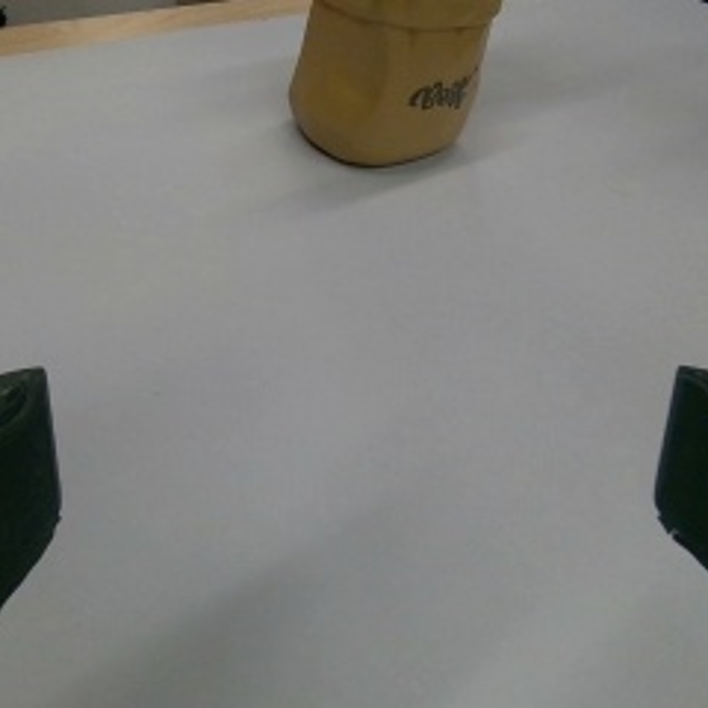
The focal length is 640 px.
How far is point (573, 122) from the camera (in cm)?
34.5
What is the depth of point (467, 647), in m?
0.14
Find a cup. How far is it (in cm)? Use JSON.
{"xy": [393, 89], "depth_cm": 25.9}
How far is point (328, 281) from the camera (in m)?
0.23
